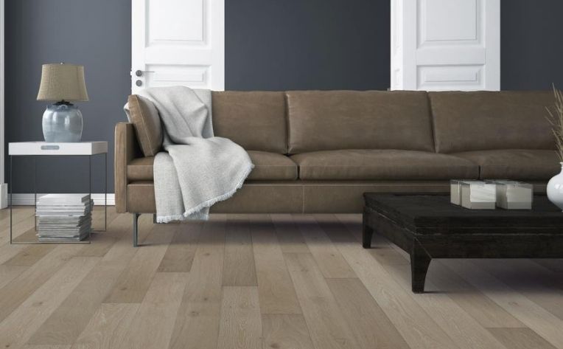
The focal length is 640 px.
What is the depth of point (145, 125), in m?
3.404
